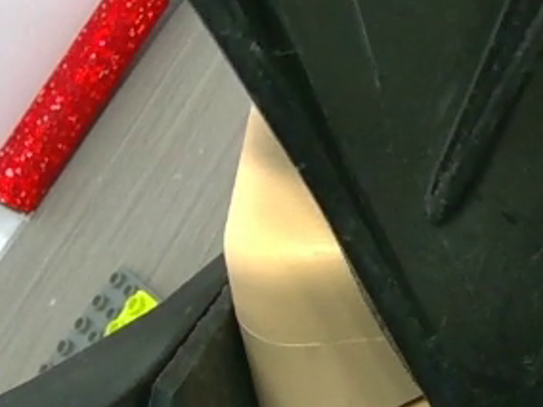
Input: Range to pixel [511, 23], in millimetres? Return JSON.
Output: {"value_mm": 72}
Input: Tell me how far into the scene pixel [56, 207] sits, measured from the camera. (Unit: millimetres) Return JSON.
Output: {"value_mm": 612}
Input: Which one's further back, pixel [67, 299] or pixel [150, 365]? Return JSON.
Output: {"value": "pixel [67, 299]"}
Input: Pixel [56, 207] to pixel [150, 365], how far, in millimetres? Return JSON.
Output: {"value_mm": 530}
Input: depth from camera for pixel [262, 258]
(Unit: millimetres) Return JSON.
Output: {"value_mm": 103}
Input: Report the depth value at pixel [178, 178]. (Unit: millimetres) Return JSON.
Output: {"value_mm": 558}
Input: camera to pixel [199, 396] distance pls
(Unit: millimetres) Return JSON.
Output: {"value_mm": 95}
